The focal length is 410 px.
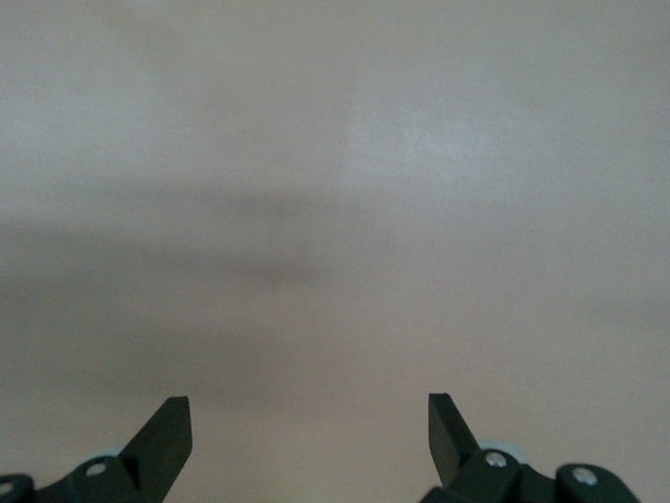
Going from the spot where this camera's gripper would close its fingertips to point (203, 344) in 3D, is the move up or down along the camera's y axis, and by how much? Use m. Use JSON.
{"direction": "down", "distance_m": 0.078}

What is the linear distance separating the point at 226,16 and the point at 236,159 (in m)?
0.182

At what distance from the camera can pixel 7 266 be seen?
60.7 centimetres

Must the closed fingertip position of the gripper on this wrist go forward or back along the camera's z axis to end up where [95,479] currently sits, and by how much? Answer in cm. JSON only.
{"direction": "back", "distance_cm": 6.5}

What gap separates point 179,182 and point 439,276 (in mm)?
388

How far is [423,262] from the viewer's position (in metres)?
0.568

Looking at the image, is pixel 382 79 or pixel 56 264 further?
pixel 56 264

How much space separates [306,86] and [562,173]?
358 mm

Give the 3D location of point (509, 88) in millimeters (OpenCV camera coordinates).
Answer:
(220, -211, 517)

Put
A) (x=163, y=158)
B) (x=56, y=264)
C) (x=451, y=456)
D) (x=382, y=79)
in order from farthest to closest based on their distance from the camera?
(x=56, y=264)
(x=163, y=158)
(x=382, y=79)
(x=451, y=456)

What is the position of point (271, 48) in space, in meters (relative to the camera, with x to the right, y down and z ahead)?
(-0.086, -0.266, 0.524)

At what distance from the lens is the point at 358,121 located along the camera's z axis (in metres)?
0.536

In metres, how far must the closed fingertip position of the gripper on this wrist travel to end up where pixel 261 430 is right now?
0.532

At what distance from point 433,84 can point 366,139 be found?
0.110m

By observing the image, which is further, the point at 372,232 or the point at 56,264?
the point at 56,264

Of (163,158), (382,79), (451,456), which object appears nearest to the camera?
(451,456)

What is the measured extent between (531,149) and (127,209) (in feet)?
1.850

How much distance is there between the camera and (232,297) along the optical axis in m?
0.595

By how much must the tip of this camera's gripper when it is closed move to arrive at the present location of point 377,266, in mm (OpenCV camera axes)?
(67, -41, 410)

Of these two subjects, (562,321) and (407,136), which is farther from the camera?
(562,321)

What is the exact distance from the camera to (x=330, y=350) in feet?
1.975

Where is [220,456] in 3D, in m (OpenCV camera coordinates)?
(-0.189, 0.328, 0.649)

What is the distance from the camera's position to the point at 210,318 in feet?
1.979

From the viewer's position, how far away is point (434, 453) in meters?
0.139

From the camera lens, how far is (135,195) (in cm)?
57.4

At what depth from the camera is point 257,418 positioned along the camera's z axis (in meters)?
0.632

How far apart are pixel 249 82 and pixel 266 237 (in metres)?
0.208
